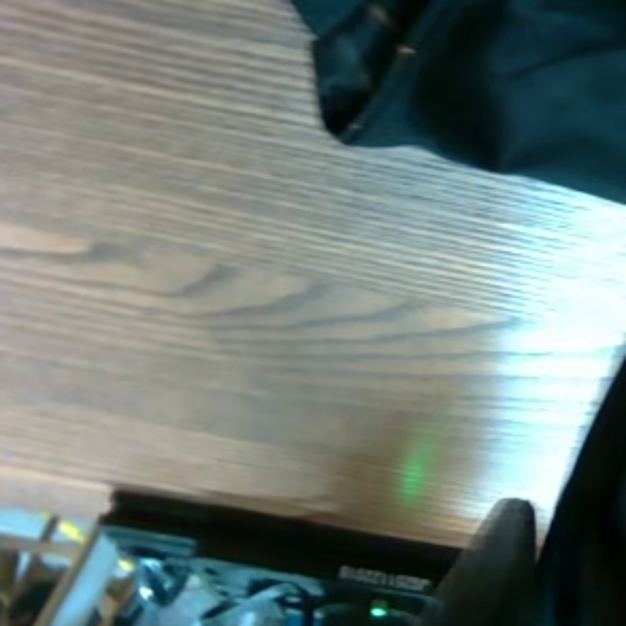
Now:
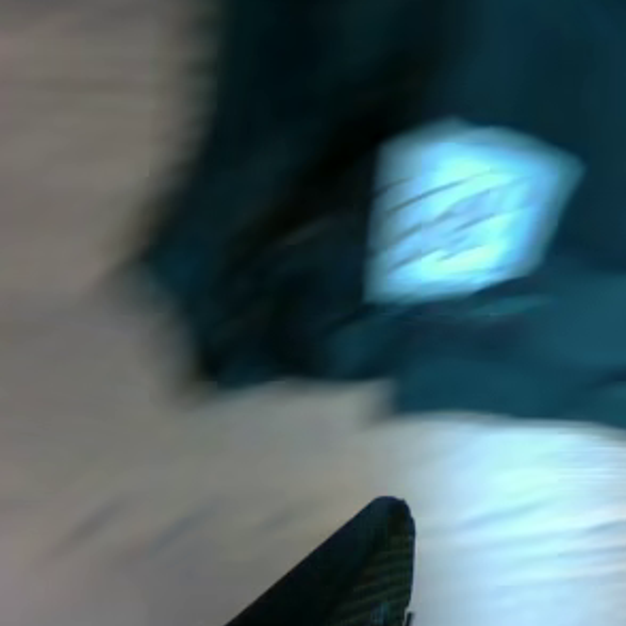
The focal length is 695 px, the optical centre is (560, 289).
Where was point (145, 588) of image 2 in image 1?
[211, 392]
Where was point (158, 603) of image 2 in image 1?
[221, 409]
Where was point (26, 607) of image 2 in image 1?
[96, 395]
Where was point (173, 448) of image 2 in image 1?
[254, 242]
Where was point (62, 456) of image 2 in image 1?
[140, 238]
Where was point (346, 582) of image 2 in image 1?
on the gripper
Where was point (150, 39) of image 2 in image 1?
out of view
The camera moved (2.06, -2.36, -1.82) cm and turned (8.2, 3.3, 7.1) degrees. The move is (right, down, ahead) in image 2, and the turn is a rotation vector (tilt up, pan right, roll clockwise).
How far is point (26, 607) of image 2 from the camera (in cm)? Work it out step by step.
In image 1: (96, 395)
Lens distortion: too large to triangulate
Depth ≈ 28.7 cm
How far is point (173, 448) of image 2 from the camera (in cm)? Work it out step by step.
In image 1: (254, 242)
Lens distortion: small
With the camera's turn undone = (254, 242) rotated by (-8.2, -3.3, -7.1) degrees = (206, 384)
Disparity in y = 384 − 448 = -64 px
Pixels from centre = 384 − 289 = 95 px
Depth = (focal length × move down − pixels from centre × move ahead) ÷ disparity = (695 × (-2.36) − 95 × (-1.82)) ÷ (-64) = (-1640.2 − (-172.9)) ÷ (-64) = -1467.3 ÷ (-64) = 22.9 cm
